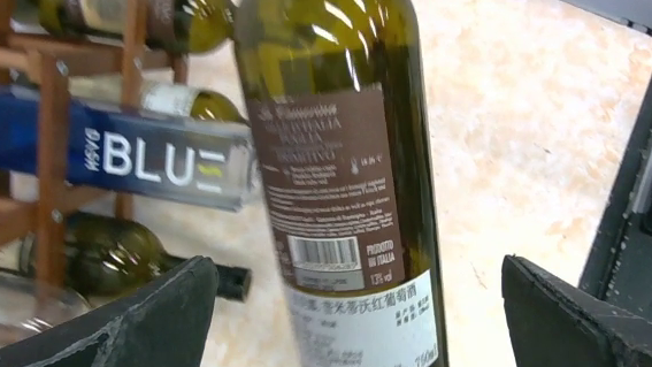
To move the wine rack at (52,58) toward the middle of the image, do I slide it right or left? Right
After a quarter turn to the left, which edge would the wine rack at (52,58) be closer to, the top or bottom? Bottom
